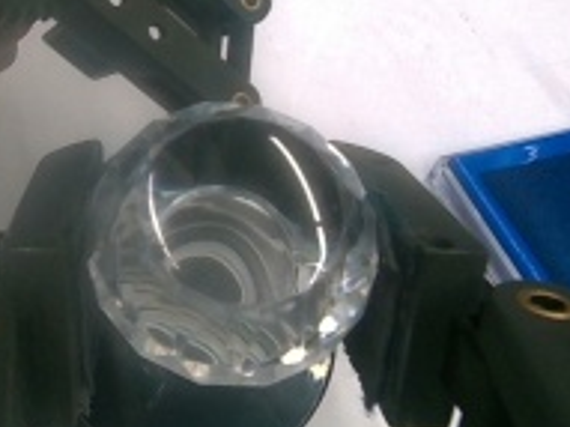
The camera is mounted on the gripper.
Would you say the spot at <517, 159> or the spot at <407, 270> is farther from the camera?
The spot at <517, 159>

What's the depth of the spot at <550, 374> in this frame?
0.064 metres

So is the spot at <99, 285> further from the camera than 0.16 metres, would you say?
No

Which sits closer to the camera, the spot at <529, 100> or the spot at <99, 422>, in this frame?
The spot at <99, 422>

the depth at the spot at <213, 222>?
0.078 metres

